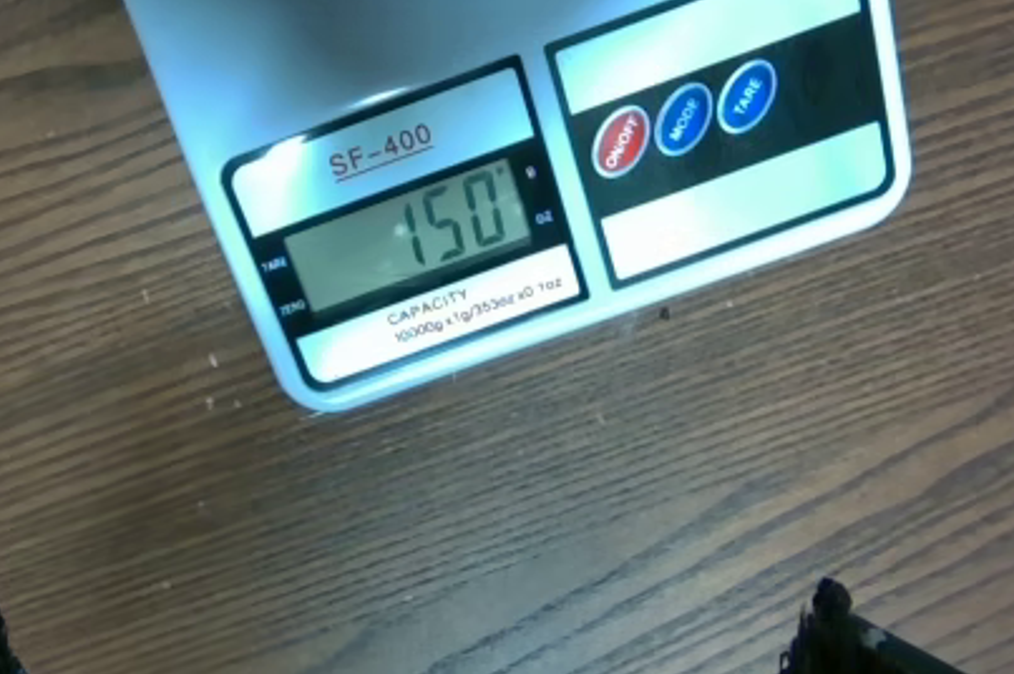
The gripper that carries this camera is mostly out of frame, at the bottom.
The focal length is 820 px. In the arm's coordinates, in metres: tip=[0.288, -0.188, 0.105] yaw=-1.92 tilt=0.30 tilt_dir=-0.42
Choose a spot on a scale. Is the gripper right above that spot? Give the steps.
Scale: pixel (539, 182)
Going straight down, the gripper lands at: (403, 421)
Error right in the image ≈ 0.029 m
Error up in the image ≈ 0.058 m
Image right, in the arm's axes = (cos(yaw), sin(yaw)) = (cos(-1.92), sin(-1.92)) = (-0.342, -0.940)
Image up, in the arm's axes = (-sin(yaw), cos(yaw)) = (0.940, -0.342)
Move = error right · image right + error up · image up = 0.029 · (-0.342, -0.940) + 0.058 · (0.940, -0.342) = (0.045, -0.047) m
Target = tip + move = (0.288, -0.188) + (0.045, -0.047) = (0.333, -0.235) m
Length of the move = √(0.045² + (-0.047)²) = 0.065 m
Lined up (within 0.02 m)? 0.065 ≥ 0.02, so no
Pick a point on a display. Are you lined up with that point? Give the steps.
Display: pixel (418, 237)
Going straight down, the gripper lands at: (403, 421)
Error right in the image ≈ 0.003 m
Error up in the image ≈ 0.046 m
Image right, in the arm's axes = (cos(yaw), sin(yaw)) = (cos(-1.92), sin(-1.92)) = (-0.342, -0.940)
Image up, in the arm's axes = (-sin(yaw), cos(yaw)) = (0.940, -0.342)
Move = error right · image right + error up · image up = 0.003 · (-0.342, -0.940) + 0.046 · (0.940, -0.342) = (0.042, -0.019) m
Target = tip + move = (0.288, -0.188) + (0.042, -0.019) = (0.330, -0.207) m
Length of the move = √(0.042² + (-0.019)²) = 0.046 m
Lined up (within 0.02 m)? 0.046 ≥ 0.02, so no
